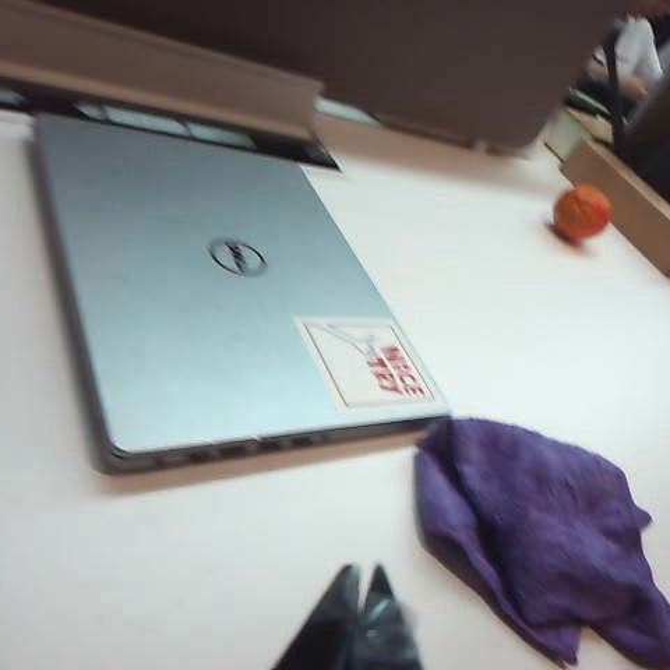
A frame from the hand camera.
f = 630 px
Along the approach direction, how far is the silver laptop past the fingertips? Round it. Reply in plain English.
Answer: The forward offset of the silver laptop from the gripper's fingertips along the tool axis is 30 cm.
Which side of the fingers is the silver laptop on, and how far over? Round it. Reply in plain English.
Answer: Centering the tool tip on the silver laptop calls for a sideways translation of 12 cm left.
